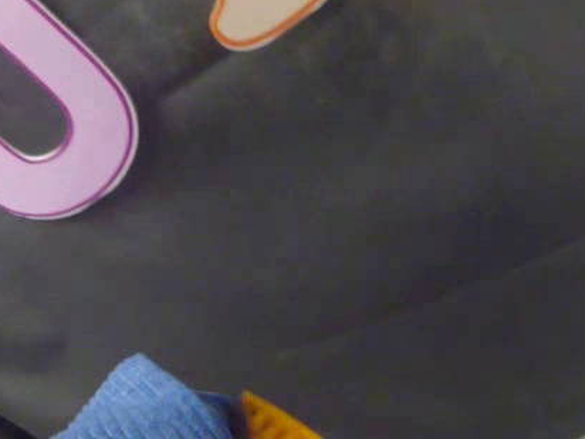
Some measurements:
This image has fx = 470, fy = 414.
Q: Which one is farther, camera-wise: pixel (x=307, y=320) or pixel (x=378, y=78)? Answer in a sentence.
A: Pixel (x=307, y=320) sits farther back.
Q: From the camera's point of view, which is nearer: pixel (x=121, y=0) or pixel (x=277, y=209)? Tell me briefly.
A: Pixel (x=121, y=0), I think.
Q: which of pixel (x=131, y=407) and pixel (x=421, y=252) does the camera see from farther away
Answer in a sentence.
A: It would be pixel (x=421, y=252).
